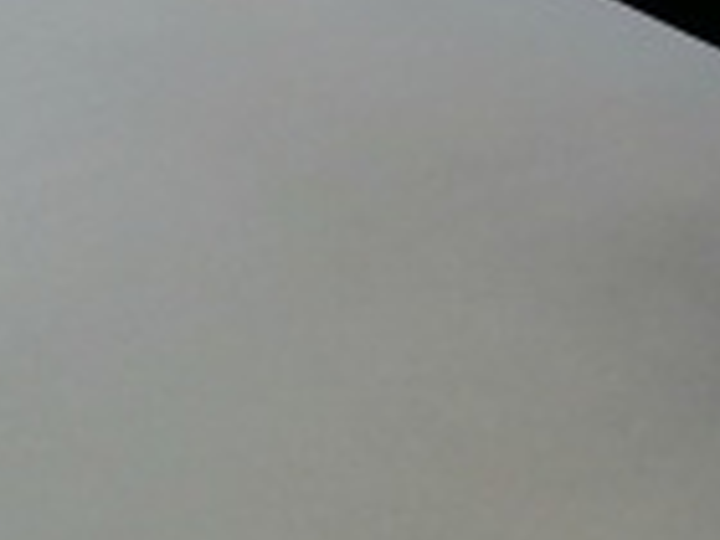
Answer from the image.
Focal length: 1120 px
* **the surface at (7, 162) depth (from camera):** 37.2cm.
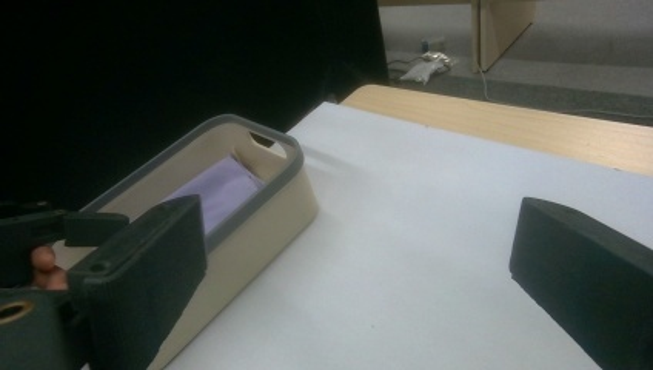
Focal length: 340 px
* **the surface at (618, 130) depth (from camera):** 36.5cm.
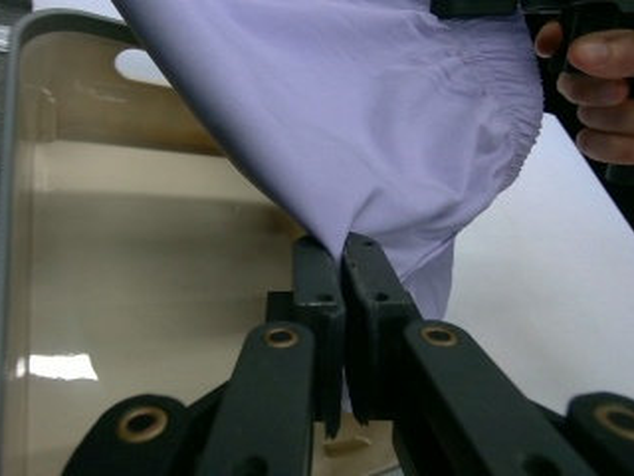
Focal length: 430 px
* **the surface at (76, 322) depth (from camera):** 23.2cm.
